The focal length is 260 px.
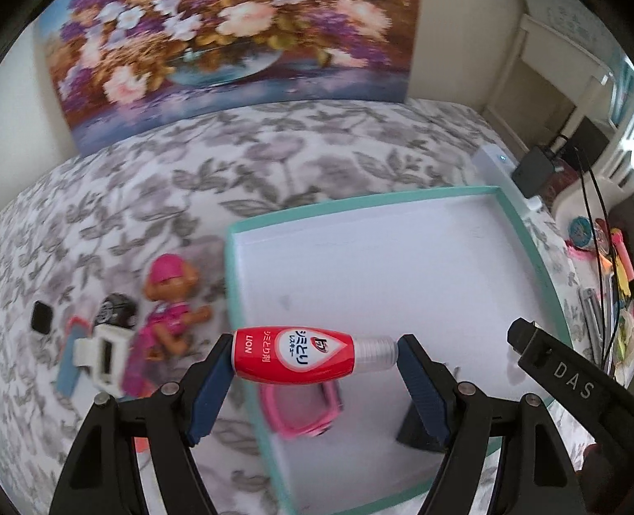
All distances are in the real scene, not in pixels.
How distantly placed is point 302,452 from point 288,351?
107mm

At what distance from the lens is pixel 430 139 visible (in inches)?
11.97

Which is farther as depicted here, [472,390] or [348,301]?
[348,301]

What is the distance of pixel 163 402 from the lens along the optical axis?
2.31 inches

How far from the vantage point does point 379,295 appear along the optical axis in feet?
0.644

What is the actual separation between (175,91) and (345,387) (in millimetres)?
429

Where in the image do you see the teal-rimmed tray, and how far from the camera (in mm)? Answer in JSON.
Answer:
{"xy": [358, 206], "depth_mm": 212}

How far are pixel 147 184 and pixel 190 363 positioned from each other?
219 millimetres

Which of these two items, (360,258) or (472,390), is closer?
(472,390)

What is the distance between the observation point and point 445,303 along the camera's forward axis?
194mm

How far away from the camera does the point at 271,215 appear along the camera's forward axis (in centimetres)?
19.5

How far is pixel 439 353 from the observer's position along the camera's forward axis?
0.175 m

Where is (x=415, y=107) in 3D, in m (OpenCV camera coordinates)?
(0.166, -0.256, 0.352)

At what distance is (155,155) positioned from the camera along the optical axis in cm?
27.6

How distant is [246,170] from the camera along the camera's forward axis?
0.258 meters

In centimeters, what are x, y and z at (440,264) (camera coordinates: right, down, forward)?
(11.2, 0.6, 21.1)

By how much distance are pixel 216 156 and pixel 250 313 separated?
197 mm

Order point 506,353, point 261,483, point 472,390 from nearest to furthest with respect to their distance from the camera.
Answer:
point 472,390, point 261,483, point 506,353
